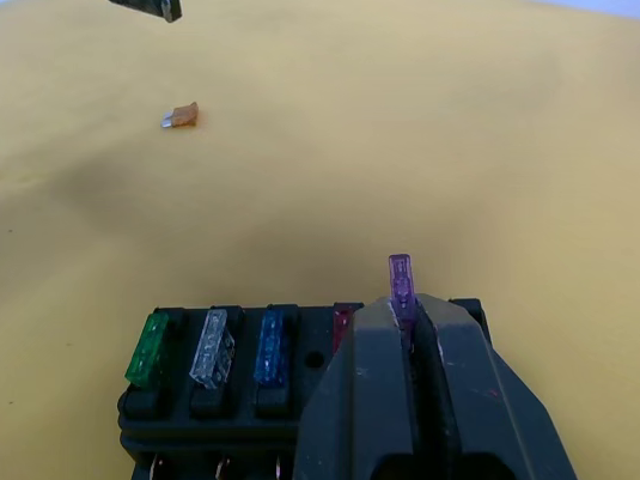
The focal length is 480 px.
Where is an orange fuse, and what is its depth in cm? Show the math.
Location: (181, 116)
Endpoints: (160, 124), (199, 112)
Apparent size = √((199 − 160)² + (124 − 112)²) = 41 px
Actual size ≈ 2.2 cm
Distance from the camera = focal length × actual size / apparent size = 480 × 2.2 / 41 = 25.8 cm
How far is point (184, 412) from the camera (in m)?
0.121
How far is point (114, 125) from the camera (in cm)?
25.7
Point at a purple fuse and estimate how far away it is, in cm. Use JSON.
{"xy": [402, 280], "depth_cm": 10.1}
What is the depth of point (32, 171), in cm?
23.1
